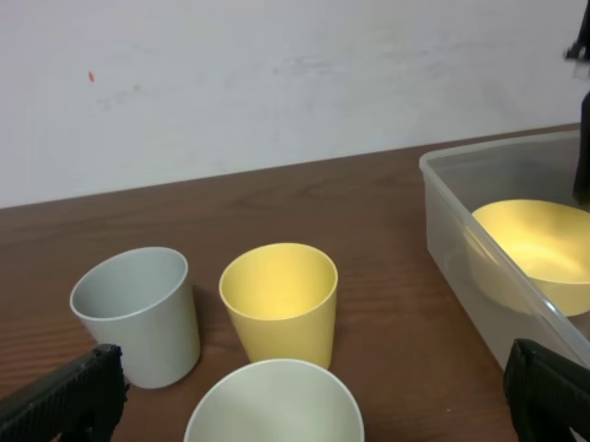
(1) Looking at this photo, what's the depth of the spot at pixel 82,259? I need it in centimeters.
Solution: roughly 45.4 cm
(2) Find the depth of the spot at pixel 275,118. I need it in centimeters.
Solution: roughly 55.9 cm
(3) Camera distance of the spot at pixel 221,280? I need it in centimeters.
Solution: roughly 25.8 cm
